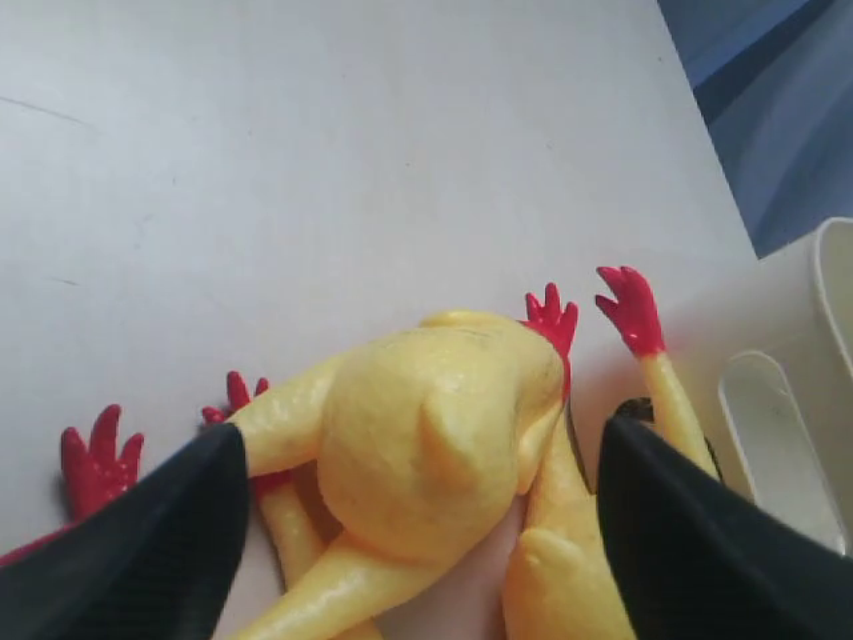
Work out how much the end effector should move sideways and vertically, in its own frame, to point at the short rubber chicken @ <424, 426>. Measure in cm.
right by 0.1 centimetres / down by 3.3 centimetres
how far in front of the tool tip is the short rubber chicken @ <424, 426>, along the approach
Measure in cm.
6.7 centimetres
